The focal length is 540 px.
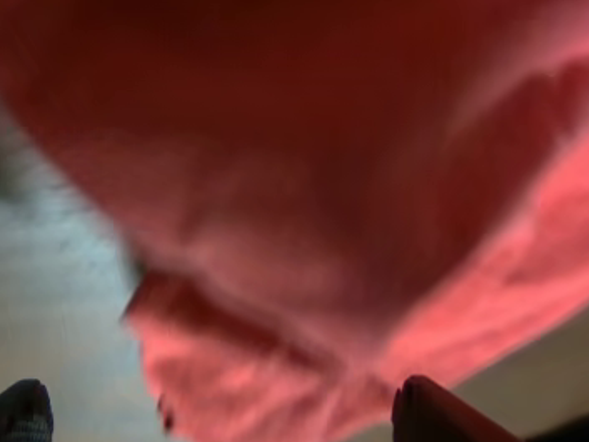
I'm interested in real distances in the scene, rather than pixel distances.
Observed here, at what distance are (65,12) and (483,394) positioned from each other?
23.4 centimetres

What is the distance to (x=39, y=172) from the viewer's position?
0.093 m

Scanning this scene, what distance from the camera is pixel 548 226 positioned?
165mm

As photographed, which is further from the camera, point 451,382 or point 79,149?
point 451,382

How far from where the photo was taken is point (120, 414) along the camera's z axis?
6.38 inches

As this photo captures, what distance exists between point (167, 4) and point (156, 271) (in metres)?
0.062

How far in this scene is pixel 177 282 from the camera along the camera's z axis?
12.5 cm

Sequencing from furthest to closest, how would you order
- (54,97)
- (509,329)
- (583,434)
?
1. (583,434)
2. (509,329)
3. (54,97)

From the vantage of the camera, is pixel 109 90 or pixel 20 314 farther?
pixel 20 314

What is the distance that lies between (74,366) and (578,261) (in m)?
0.153

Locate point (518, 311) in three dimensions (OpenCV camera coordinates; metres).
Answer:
(0.072, 0.029, 0.187)

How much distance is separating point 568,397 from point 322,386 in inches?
7.24

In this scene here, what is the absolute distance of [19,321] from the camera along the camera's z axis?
4.66 inches

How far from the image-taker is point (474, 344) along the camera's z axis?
0.645 ft

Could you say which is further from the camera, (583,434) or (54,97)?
(583,434)

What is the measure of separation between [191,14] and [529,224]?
0.372 ft

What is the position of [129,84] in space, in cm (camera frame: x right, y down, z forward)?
(-2.8, -2.3, 8.8)

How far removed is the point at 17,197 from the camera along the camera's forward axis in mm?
95

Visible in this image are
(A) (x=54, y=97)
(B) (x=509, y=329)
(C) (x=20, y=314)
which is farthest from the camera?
(B) (x=509, y=329)

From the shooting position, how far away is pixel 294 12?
0.090 meters

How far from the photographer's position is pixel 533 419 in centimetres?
30.3

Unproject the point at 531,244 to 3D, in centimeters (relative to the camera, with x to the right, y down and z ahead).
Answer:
(6.8, 0.7, 16.7)
